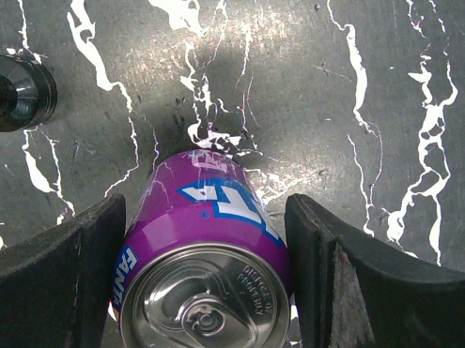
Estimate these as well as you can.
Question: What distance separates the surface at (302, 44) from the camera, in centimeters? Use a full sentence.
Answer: The surface at (302, 44) has a depth from the camera of 20 cm.

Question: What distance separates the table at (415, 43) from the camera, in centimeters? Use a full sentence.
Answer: The table at (415, 43) has a depth from the camera of 21 cm.

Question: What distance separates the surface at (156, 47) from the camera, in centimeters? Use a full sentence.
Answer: The surface at (156, 47) has a depth from the camera of 20 cm.

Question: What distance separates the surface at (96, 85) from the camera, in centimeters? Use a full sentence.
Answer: The surface at (96, 85) has a depth from the camera of 20 cm.

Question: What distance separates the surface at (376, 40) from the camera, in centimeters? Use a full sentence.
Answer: The surface at (376, 40) has a depth from the camera of 21 cm.

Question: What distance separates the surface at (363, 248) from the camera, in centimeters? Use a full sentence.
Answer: The surface at (363, 248) has a depth from the camera of 9 cm.

